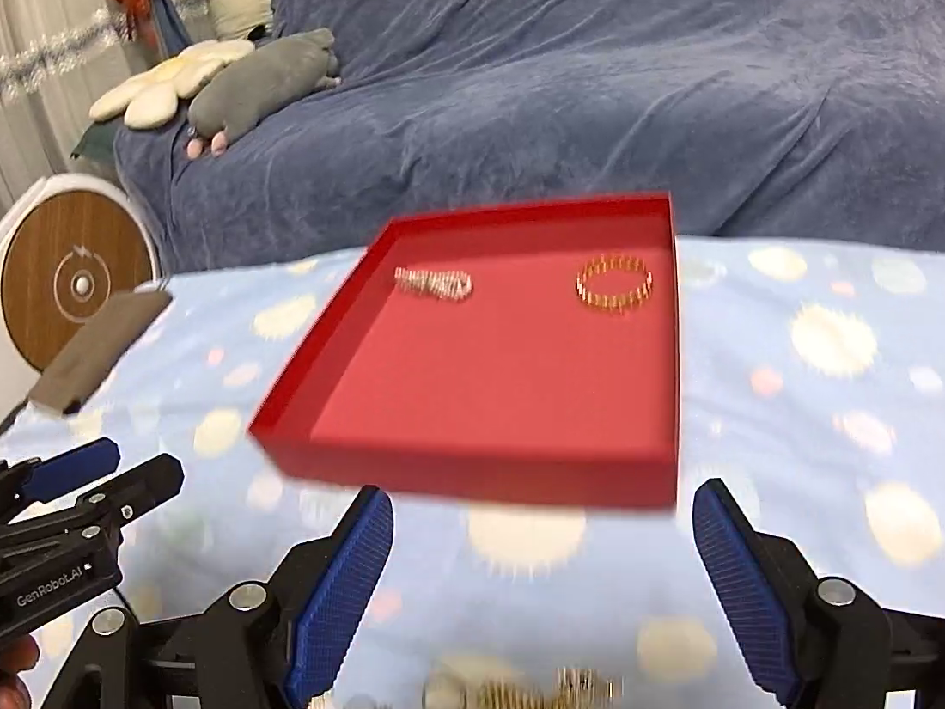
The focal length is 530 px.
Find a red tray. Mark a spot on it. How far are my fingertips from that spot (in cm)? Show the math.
Where the fingertips would meet: at (543, 493), depth ~ 12.9 cm
Red tray: at (517, 392), depth ~ 33.1 cm
Forward = object depth - fingertip depth = 33.1 - 12.9 = 20.2 cm
Right of the fingertips ~ -1.5 cm
Down from the fingertips ~ -0.8 cm
Total distance = sqrt(forward**2 + right**2 + down**2) = sqrt(20.2**2 + (-1.5)**2 + (-0.8)**2) = 20.3 cm
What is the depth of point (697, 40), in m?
0.909
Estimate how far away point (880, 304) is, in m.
0.330
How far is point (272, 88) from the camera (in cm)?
106.6
